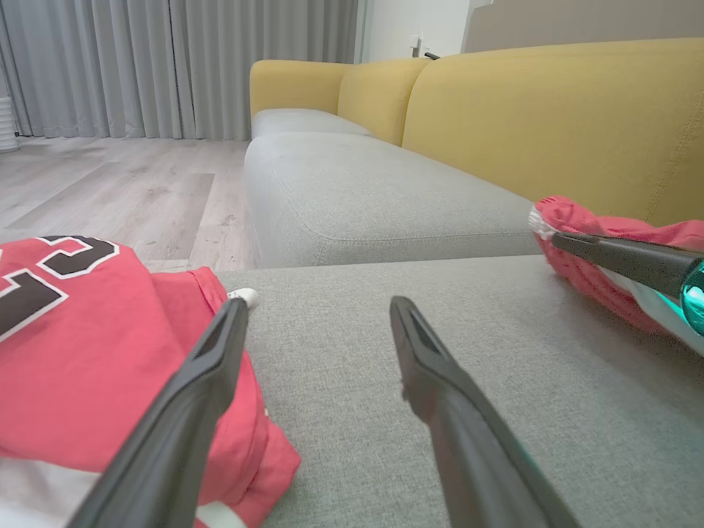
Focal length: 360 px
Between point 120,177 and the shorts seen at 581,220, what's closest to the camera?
the shorts seen at 581,220
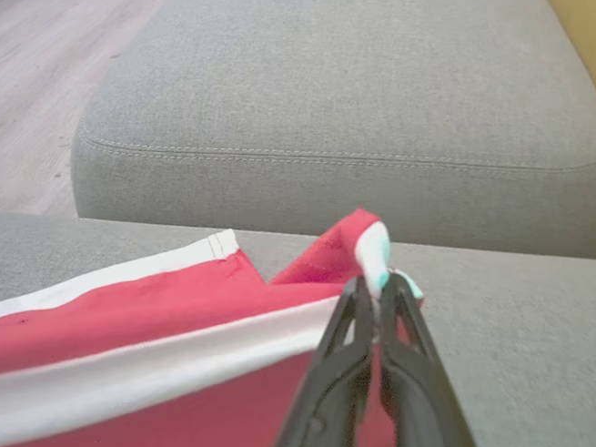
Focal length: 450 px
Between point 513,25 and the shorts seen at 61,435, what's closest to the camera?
the shorts seen at 61,435
